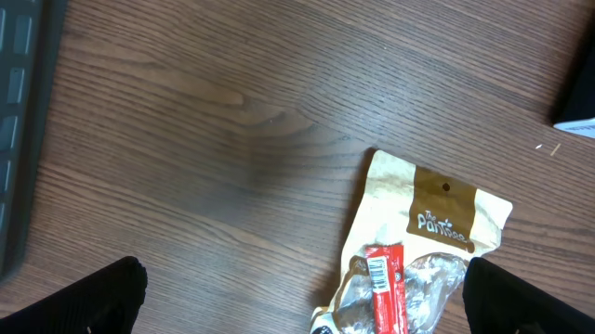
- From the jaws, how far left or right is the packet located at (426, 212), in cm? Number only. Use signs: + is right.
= 11.2
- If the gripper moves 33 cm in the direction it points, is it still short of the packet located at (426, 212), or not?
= Nope.
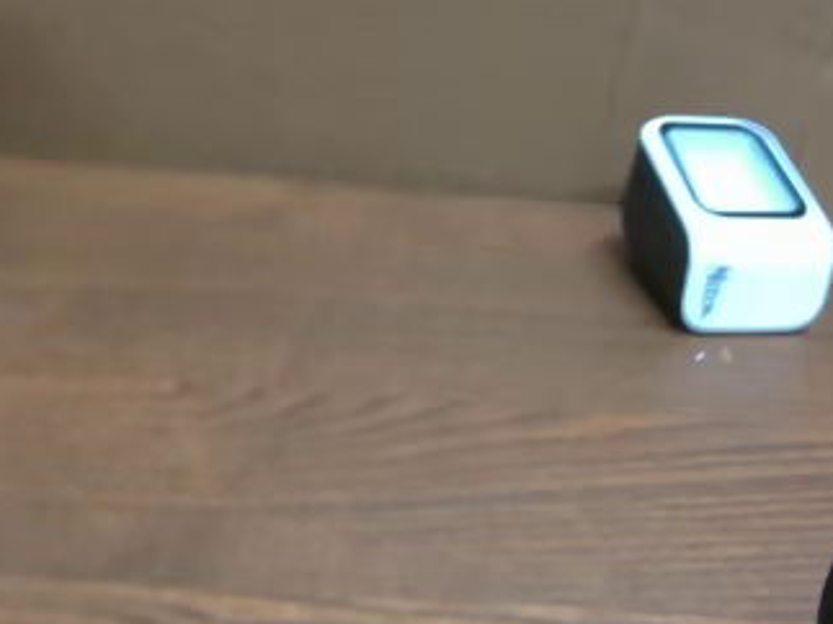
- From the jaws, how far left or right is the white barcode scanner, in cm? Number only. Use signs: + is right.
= 20.2
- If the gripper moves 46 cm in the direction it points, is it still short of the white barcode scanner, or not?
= Nope.
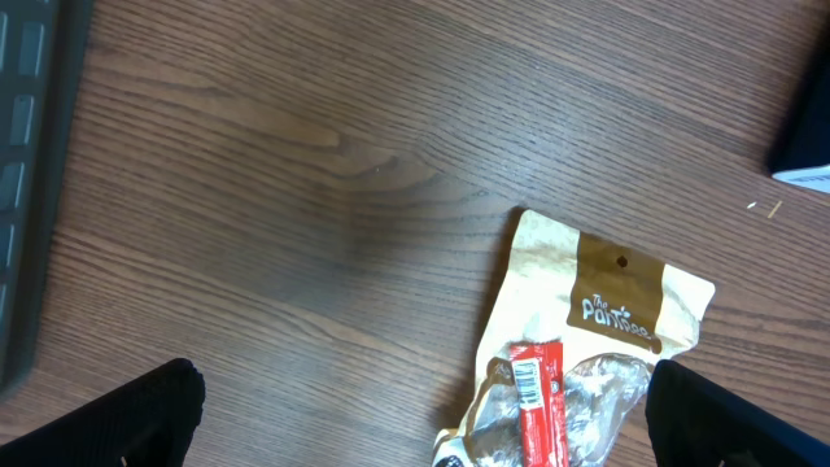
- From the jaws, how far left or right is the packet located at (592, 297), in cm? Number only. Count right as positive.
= 11.0
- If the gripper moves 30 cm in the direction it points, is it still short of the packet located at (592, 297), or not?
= Nope.
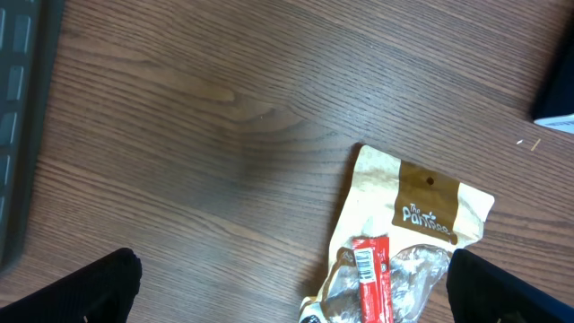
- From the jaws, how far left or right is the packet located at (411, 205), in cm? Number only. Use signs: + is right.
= 11.2
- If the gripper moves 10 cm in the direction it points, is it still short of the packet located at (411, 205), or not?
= Yep.
